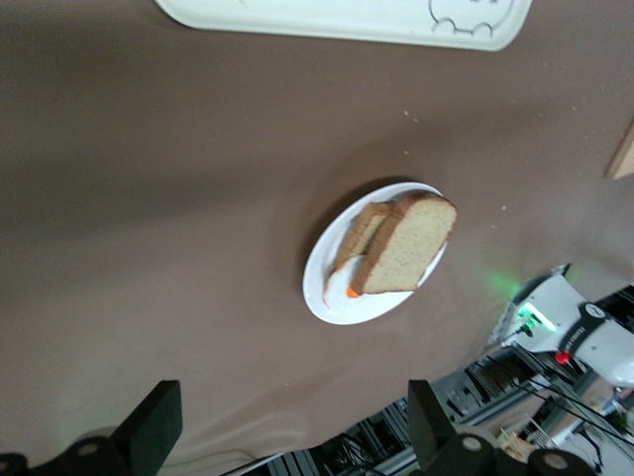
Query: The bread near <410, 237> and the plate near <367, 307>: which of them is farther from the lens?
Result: The plate is further.
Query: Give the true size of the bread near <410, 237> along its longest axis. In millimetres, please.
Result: Looks like 139 mm.
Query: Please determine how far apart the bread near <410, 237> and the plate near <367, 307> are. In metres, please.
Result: My estimate is 0.139 m.
